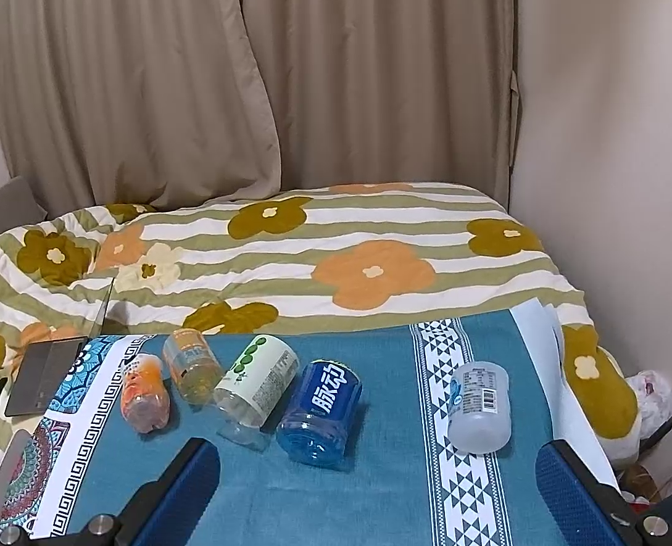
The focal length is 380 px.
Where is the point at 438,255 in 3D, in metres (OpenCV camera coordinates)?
(0.261, -0.048, 0.953)

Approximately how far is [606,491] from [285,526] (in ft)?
0.978

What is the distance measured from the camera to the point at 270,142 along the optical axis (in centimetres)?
128.1

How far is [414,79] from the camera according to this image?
4.278 feet

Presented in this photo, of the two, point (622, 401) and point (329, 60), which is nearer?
point (622, 401)

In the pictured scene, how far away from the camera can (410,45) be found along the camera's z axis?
1.230 m

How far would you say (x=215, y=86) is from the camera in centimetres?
124.0

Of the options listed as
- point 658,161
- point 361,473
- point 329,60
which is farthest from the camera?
point 329,60

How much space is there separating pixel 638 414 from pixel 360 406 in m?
0.499

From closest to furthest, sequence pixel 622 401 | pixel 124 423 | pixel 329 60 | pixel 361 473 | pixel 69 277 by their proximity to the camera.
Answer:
1. pixel 361 473
2. pixel 124 423
3. pixel 622 401
4. pixel 69 277
5. pixel 329 60

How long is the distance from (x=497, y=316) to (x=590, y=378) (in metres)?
0.205

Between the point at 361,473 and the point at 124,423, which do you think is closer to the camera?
the point at 361,473

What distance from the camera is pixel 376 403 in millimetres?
387

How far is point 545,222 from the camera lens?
1154mm

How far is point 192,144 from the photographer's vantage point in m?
1.389

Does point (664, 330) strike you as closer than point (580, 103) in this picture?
Yes

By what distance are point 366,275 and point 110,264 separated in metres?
0.895

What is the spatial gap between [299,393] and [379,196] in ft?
3.278

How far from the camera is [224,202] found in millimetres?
1399

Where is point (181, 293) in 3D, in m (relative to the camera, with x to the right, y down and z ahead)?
(-0.418, 0.043, 0.964)

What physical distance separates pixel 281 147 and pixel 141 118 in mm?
628

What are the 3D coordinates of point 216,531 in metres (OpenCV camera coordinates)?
(-0.118, 0.229, 0.276)

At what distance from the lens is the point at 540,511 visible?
25.3cm
